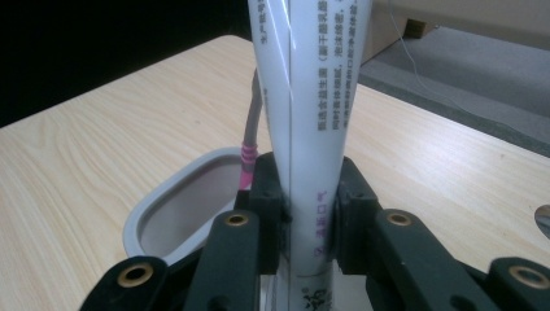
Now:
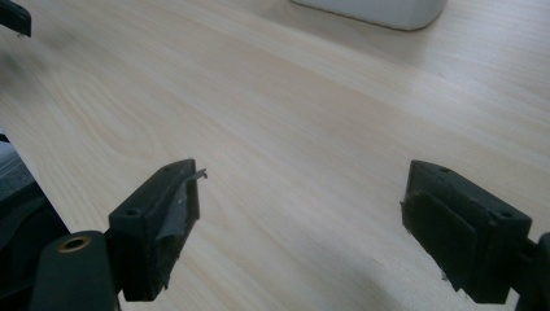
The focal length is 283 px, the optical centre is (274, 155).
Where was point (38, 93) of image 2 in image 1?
out of view
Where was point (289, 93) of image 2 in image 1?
out of view
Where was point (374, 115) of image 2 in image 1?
out of view
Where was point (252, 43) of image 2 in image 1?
out of view
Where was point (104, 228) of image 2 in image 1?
out of view
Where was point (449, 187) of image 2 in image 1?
on the gripper
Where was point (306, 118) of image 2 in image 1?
out of view
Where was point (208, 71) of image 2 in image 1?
out of view
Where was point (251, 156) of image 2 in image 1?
out of view
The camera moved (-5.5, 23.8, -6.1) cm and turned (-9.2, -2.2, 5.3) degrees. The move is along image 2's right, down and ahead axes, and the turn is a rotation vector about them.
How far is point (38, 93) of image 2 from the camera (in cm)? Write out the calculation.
Match in image 1: out of view, so can't triangulate
Depth ≈ 24.7 cm
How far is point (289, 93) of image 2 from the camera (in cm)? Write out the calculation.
Match in image 1: out of view, so can't triangulate
Depth ≈ 20.6 cm
